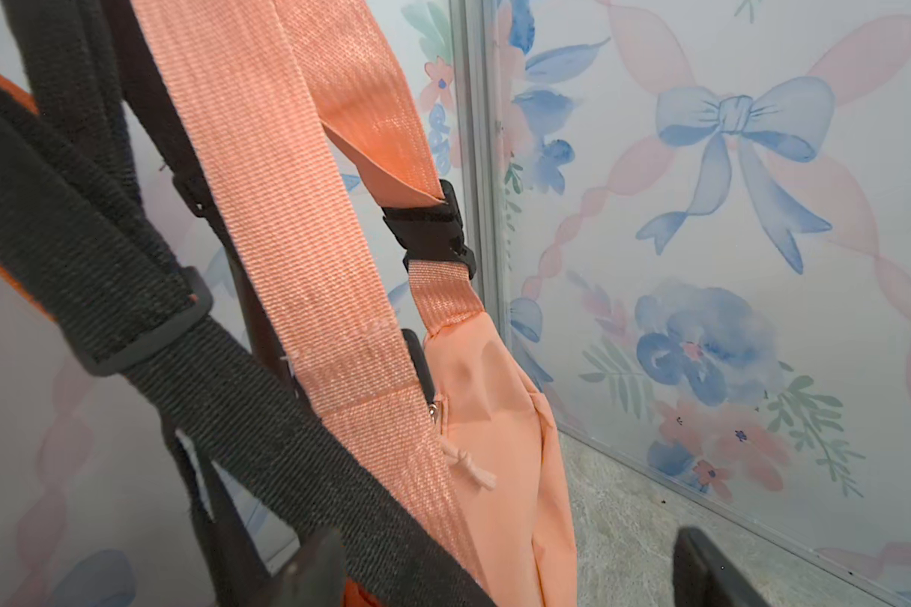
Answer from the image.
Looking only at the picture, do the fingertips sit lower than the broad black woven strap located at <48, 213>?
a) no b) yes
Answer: b
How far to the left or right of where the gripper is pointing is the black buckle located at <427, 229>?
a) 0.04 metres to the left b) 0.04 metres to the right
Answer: a
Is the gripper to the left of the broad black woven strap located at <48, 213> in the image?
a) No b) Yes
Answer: a
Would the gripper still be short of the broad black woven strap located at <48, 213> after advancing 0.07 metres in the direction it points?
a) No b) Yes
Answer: a
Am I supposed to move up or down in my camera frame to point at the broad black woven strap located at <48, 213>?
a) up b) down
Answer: a
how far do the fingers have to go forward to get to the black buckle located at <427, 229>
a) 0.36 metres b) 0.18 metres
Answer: b
